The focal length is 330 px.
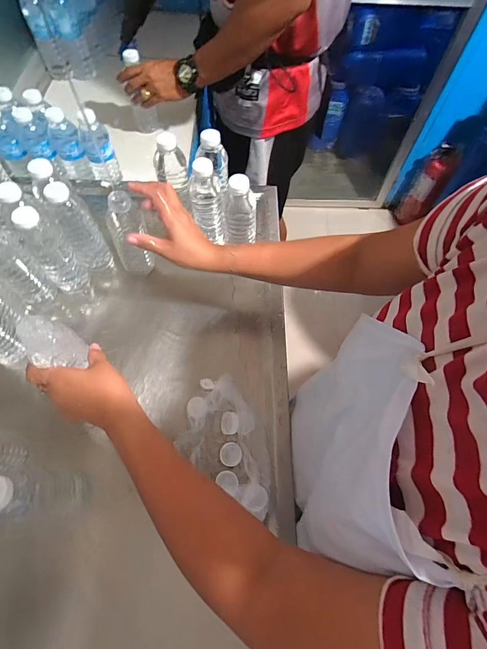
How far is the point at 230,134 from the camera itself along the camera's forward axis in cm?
83.9

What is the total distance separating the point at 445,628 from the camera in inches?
7.17

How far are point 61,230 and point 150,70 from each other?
1.427ft

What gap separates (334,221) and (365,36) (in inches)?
35.12

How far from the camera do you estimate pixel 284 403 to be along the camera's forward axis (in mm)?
528

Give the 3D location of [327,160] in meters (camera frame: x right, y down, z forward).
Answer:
(0.552, -1.078, 2.129)

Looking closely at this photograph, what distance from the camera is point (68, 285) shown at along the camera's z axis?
1.905 feet

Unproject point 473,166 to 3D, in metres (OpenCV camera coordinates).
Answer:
(0.905, -0.621, 1.264)

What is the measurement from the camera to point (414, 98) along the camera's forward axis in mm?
1897

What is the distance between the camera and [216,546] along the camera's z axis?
30.0 centimetres

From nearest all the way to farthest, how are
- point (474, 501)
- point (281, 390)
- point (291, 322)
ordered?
point (474, 501), point (281, 390), point (291, 322)

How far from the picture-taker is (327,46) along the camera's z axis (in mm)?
696

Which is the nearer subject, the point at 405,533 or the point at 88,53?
the point at 405,533

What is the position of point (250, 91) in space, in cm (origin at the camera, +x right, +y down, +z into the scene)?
(1.7, -54.2, 75.0)

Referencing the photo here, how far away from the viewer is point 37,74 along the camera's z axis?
2.849 feet

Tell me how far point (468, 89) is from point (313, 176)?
908 mm

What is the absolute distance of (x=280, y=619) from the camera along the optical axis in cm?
25.2

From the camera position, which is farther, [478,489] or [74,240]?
[74,240]

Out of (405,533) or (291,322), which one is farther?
(291,322)

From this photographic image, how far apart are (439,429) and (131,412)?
0.994ft

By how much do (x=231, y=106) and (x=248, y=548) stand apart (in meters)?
0.883

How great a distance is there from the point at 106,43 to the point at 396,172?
1.423m

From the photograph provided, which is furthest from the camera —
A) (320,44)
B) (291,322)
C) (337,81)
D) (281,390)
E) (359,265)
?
(337,81)
